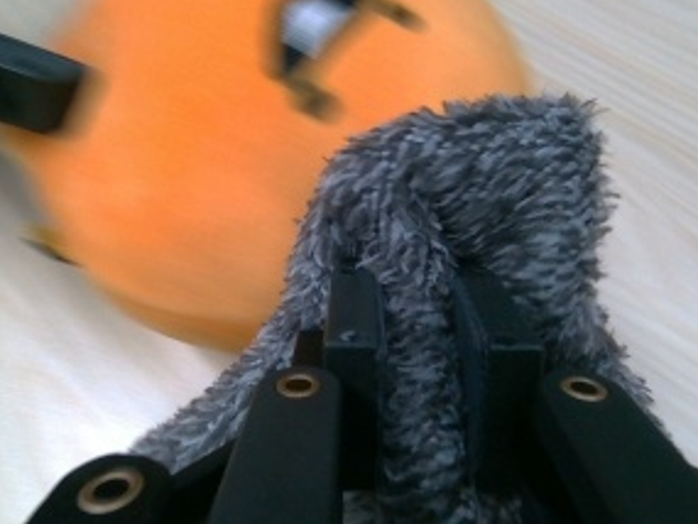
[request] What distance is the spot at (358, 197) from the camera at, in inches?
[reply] From the viewpoint of this photo, the spot at (358, 197) is 3.7 inches away.
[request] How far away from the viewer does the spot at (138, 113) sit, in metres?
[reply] The spot at (138, 113) appears at a camera distance of 0.130 metres.
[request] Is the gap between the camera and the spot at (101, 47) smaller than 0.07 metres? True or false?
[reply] false
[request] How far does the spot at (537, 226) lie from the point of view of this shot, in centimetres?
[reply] Seen from the camera, the spot at (537, 226) lies at a depth of 9.3 centimetres.
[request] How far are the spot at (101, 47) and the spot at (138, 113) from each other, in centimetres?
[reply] A string stretched from the spot at (101, 47) to the spot at (138, 113) would measure 2.0 centimetres.
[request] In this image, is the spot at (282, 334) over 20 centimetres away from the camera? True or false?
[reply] false
